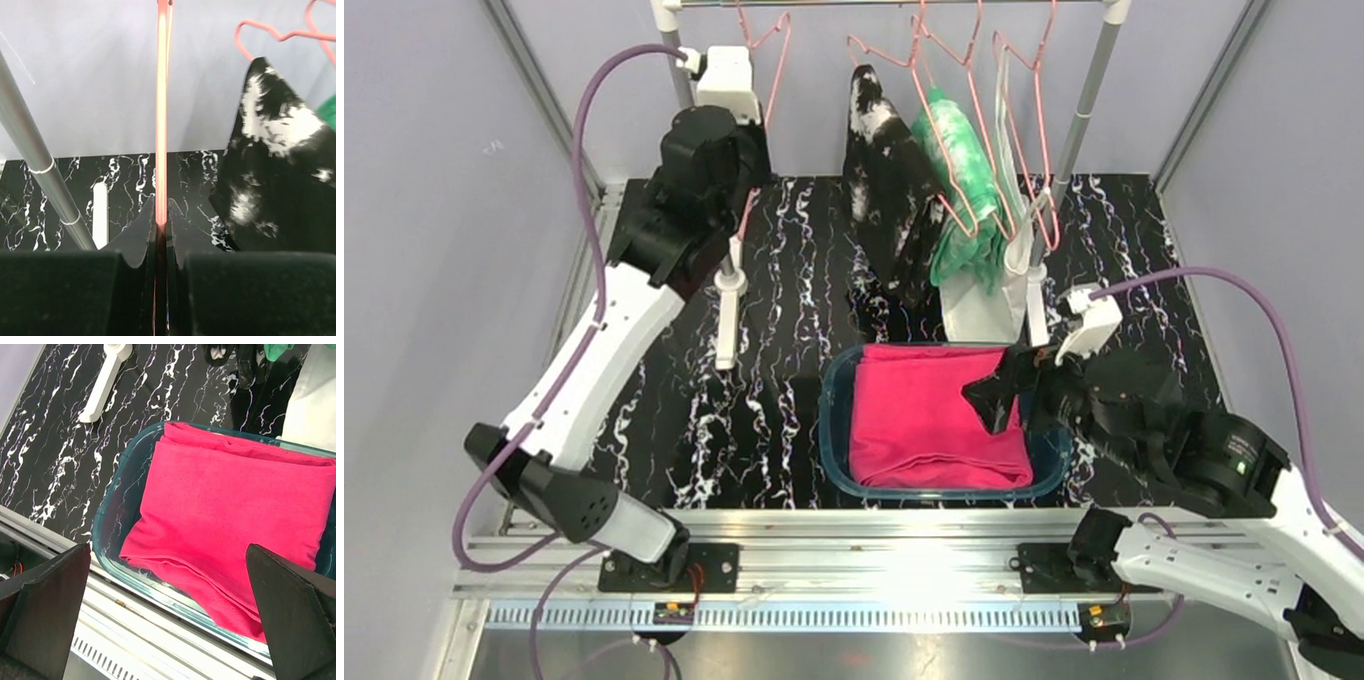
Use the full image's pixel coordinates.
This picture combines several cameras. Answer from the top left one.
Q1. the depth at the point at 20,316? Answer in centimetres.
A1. 2.9

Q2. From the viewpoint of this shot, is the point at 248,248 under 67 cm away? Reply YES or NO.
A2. YES

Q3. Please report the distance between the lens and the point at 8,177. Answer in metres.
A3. 0.649

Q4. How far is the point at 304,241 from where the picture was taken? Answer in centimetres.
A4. 31.2

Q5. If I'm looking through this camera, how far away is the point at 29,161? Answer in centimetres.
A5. 21.9

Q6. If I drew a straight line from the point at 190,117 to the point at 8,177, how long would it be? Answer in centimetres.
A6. 45.4

